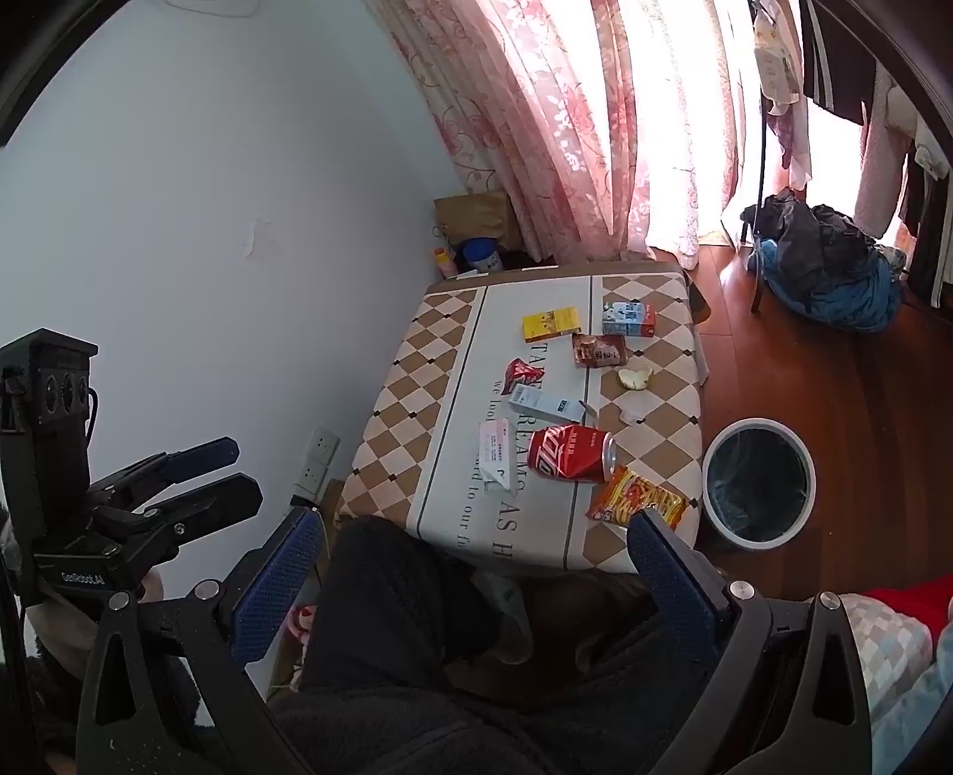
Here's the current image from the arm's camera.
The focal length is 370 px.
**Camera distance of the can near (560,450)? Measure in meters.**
about 0.473 m

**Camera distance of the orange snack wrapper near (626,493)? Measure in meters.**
about 0.442 m

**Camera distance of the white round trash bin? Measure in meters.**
about 0.633 m

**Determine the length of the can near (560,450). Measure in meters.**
about 0.115 m

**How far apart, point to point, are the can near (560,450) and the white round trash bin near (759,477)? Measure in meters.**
about 0.563 m

